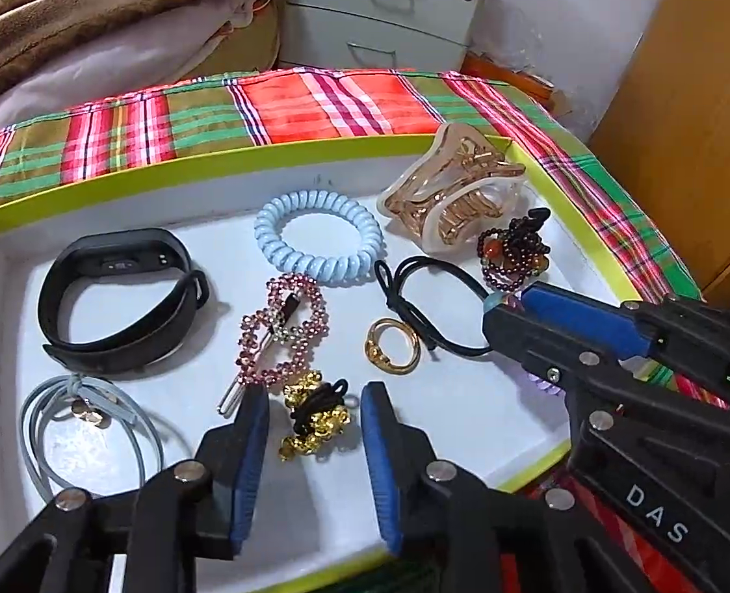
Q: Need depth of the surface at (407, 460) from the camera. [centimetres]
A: 8.7 centimetres
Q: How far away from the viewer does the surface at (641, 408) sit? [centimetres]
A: 8.6 centimetres
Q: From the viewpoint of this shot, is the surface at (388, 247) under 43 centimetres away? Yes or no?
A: yes
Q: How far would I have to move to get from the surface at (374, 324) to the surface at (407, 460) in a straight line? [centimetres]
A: 7.0 centimetres
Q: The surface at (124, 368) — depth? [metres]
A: 0.113 metres
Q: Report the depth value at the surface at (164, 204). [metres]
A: 0.148 metres
